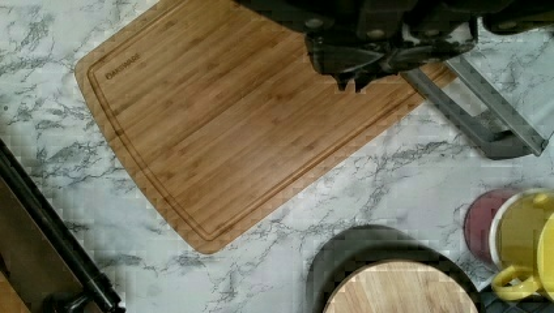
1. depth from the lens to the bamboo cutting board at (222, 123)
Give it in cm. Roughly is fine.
Approximately 49cm.
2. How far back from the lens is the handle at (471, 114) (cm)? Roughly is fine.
Approximately 51cm.
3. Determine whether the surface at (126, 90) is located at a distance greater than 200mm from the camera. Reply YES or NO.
YES.
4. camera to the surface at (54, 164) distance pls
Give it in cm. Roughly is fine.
Approximately 50cm.
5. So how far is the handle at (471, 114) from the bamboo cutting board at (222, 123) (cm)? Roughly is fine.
Approximately 31cm.
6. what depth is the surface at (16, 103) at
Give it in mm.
Approximately 507mm.
